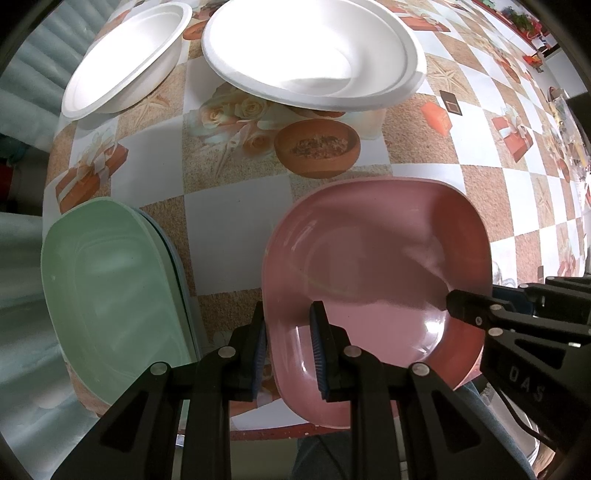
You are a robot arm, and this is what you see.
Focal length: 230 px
So how far away from us is the surface at (286,434) in this picture? Roughly is fine. Write numbers in words.

fourteen centimetres

What is the distance between the camera and the surface at (131,298)? Roughly is fine. Write numbers in words.

fourteen centimetres

The surface at (444,325) is less than 10 centimetres from camera, true? Write 1 for yes and 0 for no.

0

Quick check: how far is the surface at (330,345) from the surface at (131,298)? Roughly is fine. Write numbers in words.

fourteen centimetres

Depth of the surface at (294,132) from the viewer? Roughly is fine. Write numbers in words.

thirteen centimetres

